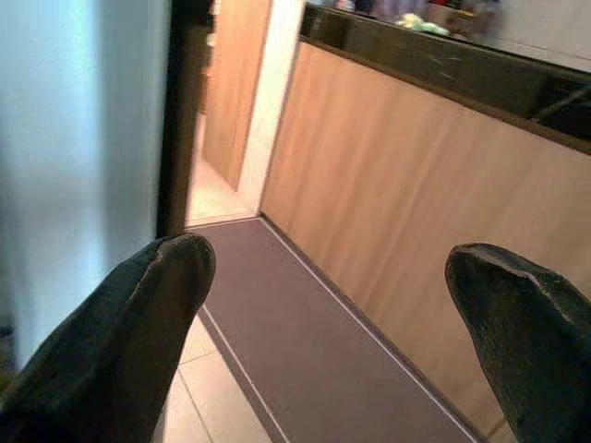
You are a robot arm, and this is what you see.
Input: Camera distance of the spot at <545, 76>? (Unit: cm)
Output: 79.5
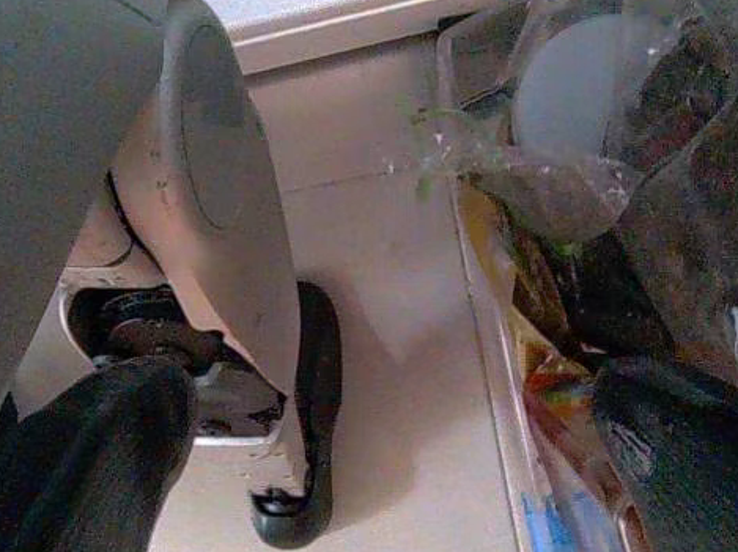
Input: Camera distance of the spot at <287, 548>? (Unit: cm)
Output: 49.8
